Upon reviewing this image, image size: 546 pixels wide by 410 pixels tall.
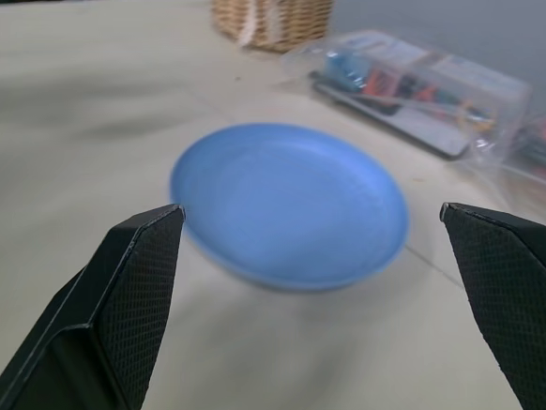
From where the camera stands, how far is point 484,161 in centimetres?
38.5

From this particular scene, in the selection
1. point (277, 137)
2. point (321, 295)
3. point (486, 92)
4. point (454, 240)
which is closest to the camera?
point (454, 240)

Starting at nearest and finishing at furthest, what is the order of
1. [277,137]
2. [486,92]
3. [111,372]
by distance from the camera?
[111,372] → [277,137] → [486,92]

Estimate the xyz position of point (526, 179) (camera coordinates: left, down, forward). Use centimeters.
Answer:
(-24.9, -2.5, 37.0)

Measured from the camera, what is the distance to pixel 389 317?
245mm

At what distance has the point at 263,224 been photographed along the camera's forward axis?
29.0cm

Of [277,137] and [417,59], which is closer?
[277,137]

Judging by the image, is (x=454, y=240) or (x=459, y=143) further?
(x=459, y=143)

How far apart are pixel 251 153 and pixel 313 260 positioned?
0.14 metres

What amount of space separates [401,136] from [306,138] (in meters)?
0.15

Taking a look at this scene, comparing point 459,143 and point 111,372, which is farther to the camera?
point 459,143

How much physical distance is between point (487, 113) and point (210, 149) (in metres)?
0.31

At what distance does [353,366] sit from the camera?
0.21 meters

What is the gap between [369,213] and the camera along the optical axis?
1.016 ft

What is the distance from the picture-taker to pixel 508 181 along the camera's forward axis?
37.0 cm

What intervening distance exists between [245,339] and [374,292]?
0.10m

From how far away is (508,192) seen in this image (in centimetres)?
36.3

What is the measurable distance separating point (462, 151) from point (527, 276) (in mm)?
369

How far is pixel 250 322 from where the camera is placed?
222mm

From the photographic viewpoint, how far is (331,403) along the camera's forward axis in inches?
7.72

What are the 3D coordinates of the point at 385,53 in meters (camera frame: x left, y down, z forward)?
(-0.143, -0.194, 0.471)

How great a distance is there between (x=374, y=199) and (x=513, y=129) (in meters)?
0.20

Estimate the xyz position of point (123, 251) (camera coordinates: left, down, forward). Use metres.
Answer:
(0.028, 0.009, 0.069)
